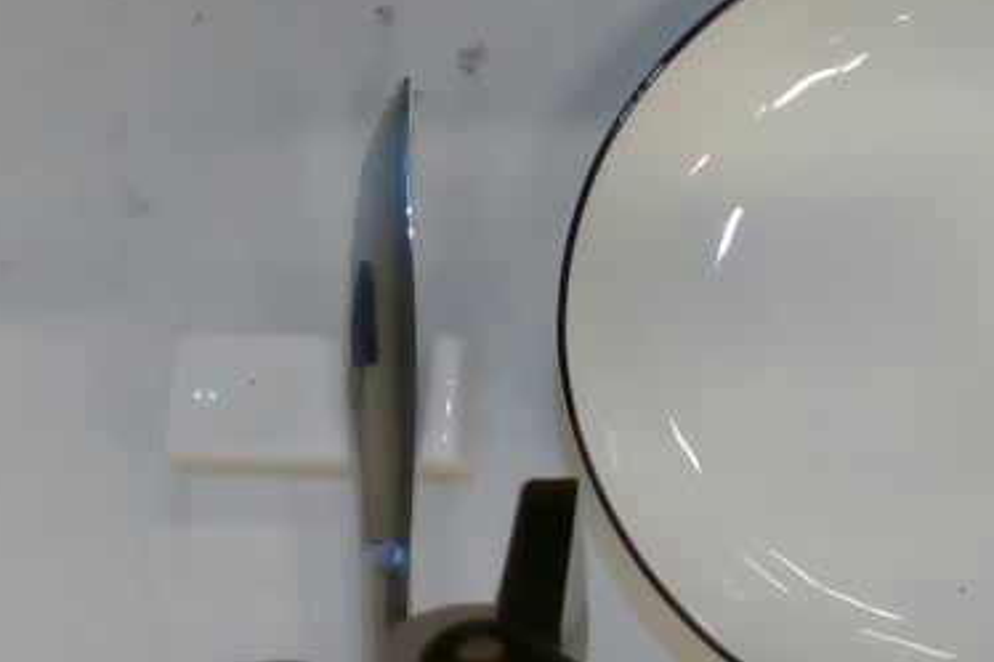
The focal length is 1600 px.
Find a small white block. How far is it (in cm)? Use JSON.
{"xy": [267, 408], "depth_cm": 37.8}
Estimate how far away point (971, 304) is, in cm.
36.6
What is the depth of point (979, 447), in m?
0.358
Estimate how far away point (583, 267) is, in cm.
35.5
